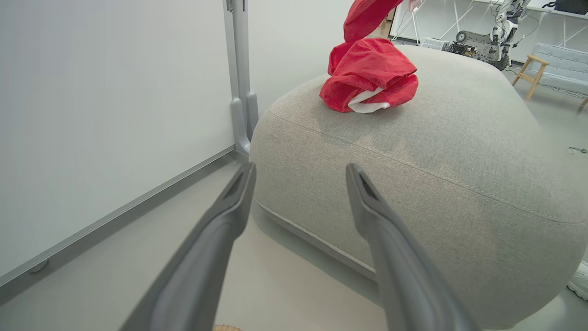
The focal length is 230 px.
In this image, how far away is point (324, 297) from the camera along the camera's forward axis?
464 millimetres

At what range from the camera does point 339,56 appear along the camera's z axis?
1.414 ft

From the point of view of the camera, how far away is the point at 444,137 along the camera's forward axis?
34.0cm

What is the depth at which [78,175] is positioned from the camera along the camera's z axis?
0.420 m

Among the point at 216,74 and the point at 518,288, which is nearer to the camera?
the point at 518,288

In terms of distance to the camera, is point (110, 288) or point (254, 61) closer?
point (110, 288)

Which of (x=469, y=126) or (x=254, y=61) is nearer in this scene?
(x=469, y=126)

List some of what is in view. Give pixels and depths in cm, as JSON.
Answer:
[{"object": "seat cushion", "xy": [437, 184], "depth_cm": 30.3}, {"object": "white wall panel", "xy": [91, 115], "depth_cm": 40.3}]

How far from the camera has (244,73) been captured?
680 millimetres

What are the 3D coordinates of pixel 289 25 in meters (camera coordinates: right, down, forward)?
(-0.015, -0.447, 0.757)

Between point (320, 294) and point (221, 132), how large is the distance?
0.517 m

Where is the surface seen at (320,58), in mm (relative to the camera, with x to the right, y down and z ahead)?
(121, -446, 1009)

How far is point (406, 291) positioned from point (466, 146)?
1.165ft

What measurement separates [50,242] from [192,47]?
1.659 ft

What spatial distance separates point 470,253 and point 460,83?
43.9 centimetres

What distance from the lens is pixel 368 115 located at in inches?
15.04

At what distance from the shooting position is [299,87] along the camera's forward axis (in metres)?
0.500

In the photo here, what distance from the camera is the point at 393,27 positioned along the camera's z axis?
3.572 metres
